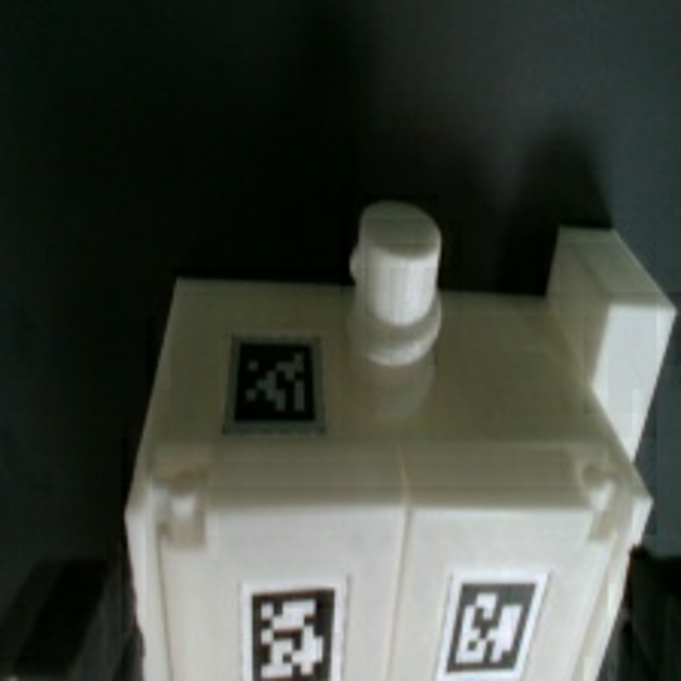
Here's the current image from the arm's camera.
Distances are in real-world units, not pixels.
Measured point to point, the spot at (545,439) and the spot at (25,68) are 14 centimetres apart.
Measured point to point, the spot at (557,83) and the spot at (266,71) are 9 centimetres apart.
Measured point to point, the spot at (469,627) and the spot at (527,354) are 5 centimetres apart.
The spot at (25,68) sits 12 centimetres from the camera.
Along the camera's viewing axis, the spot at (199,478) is 10 centimetres out.
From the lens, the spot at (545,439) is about 12 centimetres away.
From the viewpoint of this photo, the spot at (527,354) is 15 centimetres away.
